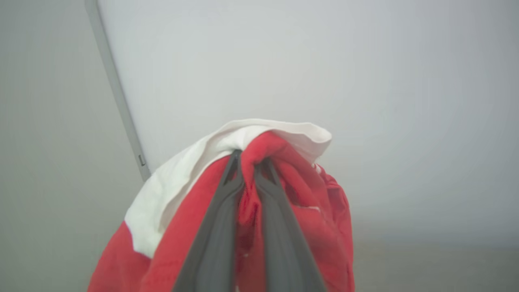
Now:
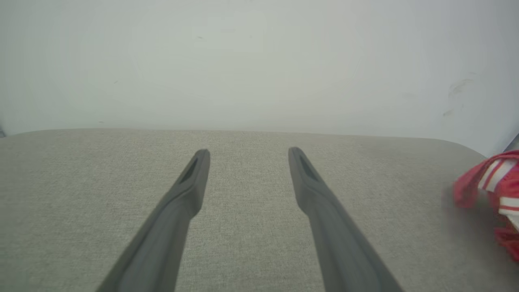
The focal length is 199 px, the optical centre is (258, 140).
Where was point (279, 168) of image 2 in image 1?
out of view
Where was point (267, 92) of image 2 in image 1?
[421, 194]
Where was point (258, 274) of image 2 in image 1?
out of view
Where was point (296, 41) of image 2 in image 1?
[467, 146]
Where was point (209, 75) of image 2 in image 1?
[358, 177]
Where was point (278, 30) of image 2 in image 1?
[446, 136]
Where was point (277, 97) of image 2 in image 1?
[433, 199]
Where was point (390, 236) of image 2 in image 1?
out of view
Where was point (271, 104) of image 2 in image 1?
[424, 205]
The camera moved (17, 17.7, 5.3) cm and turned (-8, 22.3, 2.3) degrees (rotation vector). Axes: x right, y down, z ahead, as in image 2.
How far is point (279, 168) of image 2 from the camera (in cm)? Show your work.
In image 1: out of view, so can't triangulate
Depth by eye ≈ 30.8 cm
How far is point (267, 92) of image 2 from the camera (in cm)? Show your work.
In image 1: (421, 194)
Lens distortion: too large to triangulate
Depth by eye ≈ 54.8 cm
